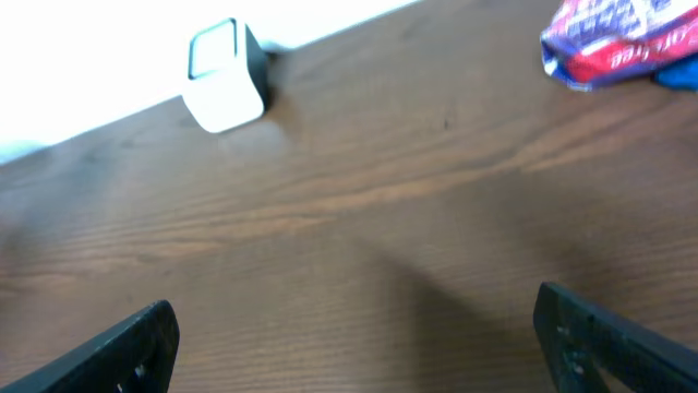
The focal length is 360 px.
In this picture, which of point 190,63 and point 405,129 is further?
point 190,63

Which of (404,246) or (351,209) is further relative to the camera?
(351,209)

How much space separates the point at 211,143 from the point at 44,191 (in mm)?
312

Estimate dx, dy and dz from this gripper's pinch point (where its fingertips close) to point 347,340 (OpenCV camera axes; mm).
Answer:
(1, 52, 116)

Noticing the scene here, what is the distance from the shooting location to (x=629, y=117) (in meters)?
0.24

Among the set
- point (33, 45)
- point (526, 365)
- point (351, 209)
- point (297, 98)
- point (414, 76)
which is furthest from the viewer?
point (33, 45)

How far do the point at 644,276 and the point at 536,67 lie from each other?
0.659 ft

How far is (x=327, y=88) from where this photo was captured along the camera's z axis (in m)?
0.41

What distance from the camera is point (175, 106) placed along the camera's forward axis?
560mm

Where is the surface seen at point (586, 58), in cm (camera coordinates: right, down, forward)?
(16.9, -9.6, 24.7)

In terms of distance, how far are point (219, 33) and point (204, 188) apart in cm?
19.6

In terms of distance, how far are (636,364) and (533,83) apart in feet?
0.93

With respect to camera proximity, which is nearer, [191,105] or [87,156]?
[191,105]

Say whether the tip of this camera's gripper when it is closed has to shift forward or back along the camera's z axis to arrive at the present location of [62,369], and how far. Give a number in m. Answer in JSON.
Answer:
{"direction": "back", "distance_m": 0.034}

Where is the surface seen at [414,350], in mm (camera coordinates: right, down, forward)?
(38, 85, 193)

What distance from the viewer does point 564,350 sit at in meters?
0.08

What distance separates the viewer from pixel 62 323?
1.035 ft

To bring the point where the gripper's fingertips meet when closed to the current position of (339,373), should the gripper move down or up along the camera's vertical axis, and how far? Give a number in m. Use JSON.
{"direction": "down", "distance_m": 0.067}

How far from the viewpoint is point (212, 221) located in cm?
33.3

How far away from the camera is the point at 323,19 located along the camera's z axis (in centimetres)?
50.3

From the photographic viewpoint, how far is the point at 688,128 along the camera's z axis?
0.22m

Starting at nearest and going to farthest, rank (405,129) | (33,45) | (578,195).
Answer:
(578,195) < (405,129) < (33,45)

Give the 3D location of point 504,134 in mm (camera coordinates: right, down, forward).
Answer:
(121, -46, 269)

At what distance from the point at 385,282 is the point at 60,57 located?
636 mm

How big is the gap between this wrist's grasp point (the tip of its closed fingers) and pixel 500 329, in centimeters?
12.6

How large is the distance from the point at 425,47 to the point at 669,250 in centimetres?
29.9

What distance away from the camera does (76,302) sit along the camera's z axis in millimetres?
327
